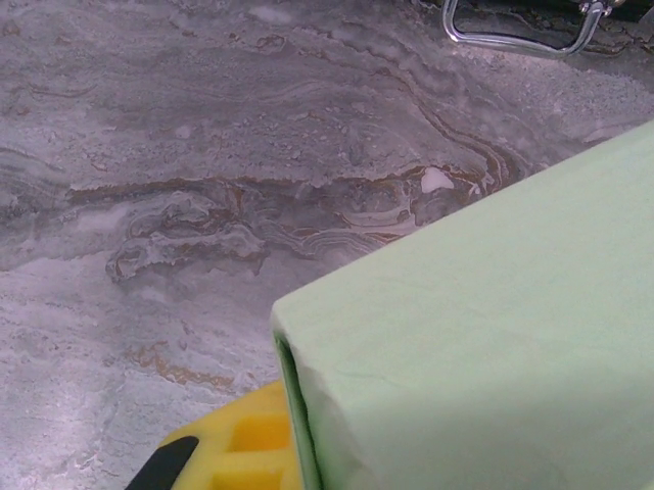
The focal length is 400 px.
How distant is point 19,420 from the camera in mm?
243

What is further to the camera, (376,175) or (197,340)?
(376,175)

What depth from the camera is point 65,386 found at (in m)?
0.247

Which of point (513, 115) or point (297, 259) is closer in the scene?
point (297, 259)

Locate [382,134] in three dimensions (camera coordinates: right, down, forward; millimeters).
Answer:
(36, -78, 281)

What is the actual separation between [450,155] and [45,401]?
1.002 ft

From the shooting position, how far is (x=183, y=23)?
12.00 inches

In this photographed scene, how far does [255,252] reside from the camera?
0.866 feet

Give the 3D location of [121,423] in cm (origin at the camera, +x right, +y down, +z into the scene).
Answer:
(-12.8, 10.8, 24.2)

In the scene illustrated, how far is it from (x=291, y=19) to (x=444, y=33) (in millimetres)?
116

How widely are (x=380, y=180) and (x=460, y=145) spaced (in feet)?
0.202

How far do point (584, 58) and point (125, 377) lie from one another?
386mm

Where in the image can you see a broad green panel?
(480, 337)

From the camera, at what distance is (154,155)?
0.281 m

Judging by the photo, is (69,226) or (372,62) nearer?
(69,226)

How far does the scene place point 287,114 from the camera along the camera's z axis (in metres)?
0.286

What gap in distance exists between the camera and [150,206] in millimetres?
272

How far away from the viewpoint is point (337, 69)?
29.3 centimetres
